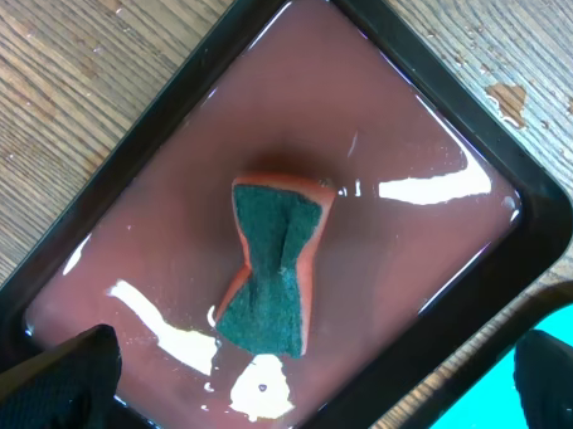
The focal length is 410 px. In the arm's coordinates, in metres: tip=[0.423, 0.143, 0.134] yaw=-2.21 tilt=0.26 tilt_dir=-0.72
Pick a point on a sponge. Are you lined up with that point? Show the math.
Sponge: pixel (282, 201)
Where the gripper would land: (312, 230)
Error right in the picture ~ -0.014 m
Error up in the picture ~ 0.014 m
Picture right, in the arm's axes = (cos(yaw), sin(yaw)) = (cos(-2.21), sin(-2.21)) = (-0.597, -0.803)
Picture up, in the arm's axes = (-sin(yaw), cos(yaw)) = (0.803, -0.597)
Move = error right * picture right + error up * picture up = -0.014 * (-0.597, -0.803) + 0.014 * (0.803, -0.597) = (0.020, 0.003) m
Target = tip + move = (0.423, 0.143) + (0.020, 0.003) = (0.443, 0.146) m
Length of the move = sqrt(0.020**2 + 0.003**2) = 0.02022 m
Lined up (within 0.02 m)? 0.02022 >= 0.02, so no
